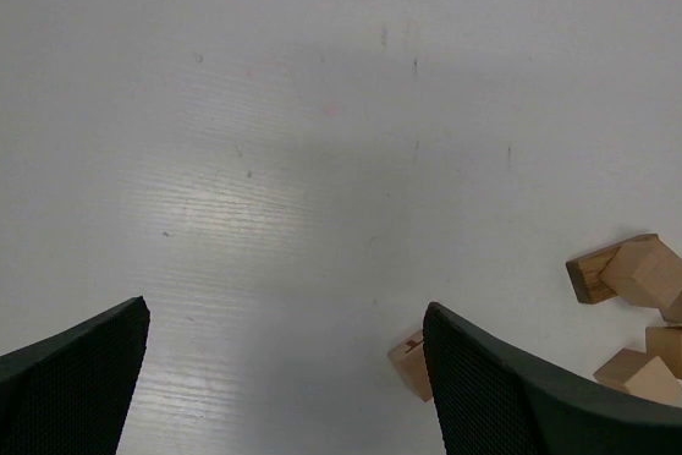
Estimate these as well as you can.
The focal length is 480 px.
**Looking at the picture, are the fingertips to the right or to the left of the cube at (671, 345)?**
Left.

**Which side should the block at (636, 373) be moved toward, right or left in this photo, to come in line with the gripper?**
Left.

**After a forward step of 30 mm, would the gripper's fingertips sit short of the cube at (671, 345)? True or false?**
True.

